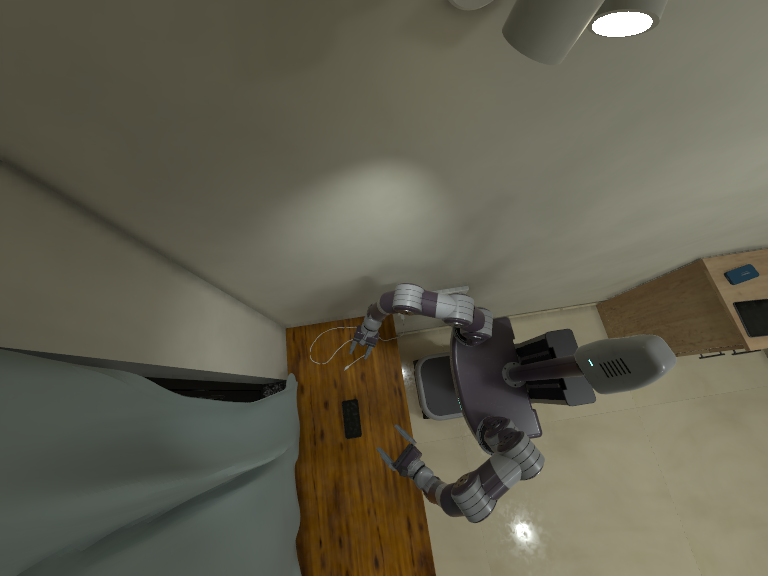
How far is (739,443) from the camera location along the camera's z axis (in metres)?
2.01

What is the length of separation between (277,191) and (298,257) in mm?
294

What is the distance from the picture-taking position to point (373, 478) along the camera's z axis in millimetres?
1373

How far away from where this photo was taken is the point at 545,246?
107.5cm

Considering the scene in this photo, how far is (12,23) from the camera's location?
30.3cm

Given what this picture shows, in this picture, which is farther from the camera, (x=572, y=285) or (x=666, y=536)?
(x=666, y=536)

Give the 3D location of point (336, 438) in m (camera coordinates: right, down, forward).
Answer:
(-0.219, 0.694, 1.429)

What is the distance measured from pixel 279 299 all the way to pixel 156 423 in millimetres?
595

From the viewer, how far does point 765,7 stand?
15.79 inches

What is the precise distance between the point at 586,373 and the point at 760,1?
57.5 cm

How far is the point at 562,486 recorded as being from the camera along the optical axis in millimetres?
1960

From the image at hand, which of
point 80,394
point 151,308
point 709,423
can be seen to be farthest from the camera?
point 709,423

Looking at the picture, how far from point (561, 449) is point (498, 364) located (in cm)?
138.2

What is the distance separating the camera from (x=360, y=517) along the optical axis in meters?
1.33

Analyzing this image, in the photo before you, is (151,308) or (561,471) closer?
(151,308)

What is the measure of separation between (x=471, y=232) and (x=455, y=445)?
1689 mm

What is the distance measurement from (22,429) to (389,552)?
137.9cm

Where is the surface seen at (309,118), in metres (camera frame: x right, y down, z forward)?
(-0.109, -0.248, 0.454)

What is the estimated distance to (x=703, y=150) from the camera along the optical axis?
2.229ft

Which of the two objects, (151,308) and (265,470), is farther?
(265,470)

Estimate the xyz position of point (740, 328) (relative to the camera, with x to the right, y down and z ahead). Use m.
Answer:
(1.611, 0.183, 1.399)

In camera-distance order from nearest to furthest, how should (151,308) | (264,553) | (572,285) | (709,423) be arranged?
(151,308) → (264,553) → (572,285) → (709,423)

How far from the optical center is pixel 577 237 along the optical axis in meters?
1.04
